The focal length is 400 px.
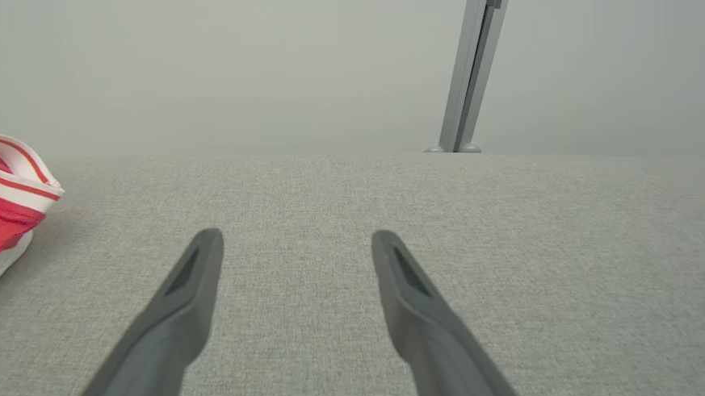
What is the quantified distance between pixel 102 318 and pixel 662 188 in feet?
1.479

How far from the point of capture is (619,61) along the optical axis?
697mm

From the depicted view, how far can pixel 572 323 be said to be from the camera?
225 mm

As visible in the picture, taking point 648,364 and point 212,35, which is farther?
point 212,35

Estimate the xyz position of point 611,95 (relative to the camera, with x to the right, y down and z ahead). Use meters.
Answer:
(0.446, -0.177, 0.727)

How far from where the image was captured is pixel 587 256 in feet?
0.904

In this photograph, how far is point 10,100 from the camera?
0.656 meters

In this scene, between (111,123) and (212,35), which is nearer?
(212,35)

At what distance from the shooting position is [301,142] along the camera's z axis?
721 mm

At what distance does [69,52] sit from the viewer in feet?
2.030

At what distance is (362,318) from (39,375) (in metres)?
0.168

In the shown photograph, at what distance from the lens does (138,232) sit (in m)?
0.276

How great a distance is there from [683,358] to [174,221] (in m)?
0.324

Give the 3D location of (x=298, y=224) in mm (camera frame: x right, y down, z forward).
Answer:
(-41, 20, 294)

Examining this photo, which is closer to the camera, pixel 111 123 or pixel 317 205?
pixel 317 205

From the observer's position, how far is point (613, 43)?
0.682m

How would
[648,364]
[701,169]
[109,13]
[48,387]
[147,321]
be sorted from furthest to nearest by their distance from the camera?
[109,13] → [701,169] → [648,364] → [48,387] → [147,321]

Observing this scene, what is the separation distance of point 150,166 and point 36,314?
202 mm

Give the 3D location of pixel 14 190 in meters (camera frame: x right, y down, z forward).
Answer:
(-0.216, -0.005, 0.226)

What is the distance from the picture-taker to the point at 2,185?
227mm

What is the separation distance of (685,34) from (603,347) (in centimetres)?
70.2

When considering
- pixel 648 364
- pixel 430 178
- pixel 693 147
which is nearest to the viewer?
pixel 648 364

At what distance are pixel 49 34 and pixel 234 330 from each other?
0.682 metres
